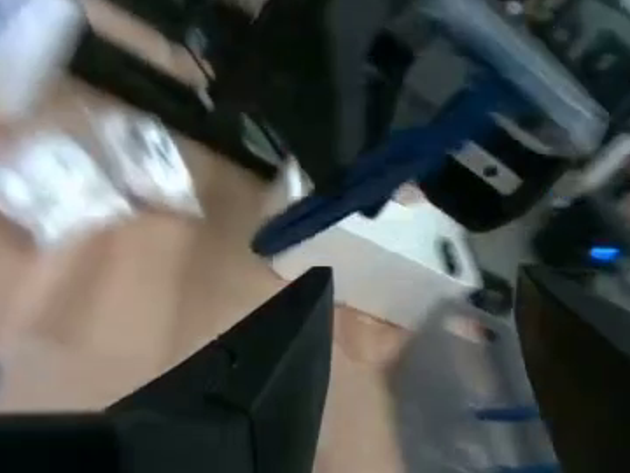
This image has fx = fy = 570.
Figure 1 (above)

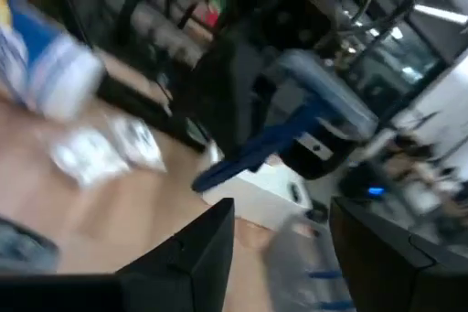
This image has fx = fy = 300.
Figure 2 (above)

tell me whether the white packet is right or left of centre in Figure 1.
Left.
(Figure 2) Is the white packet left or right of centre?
Left.
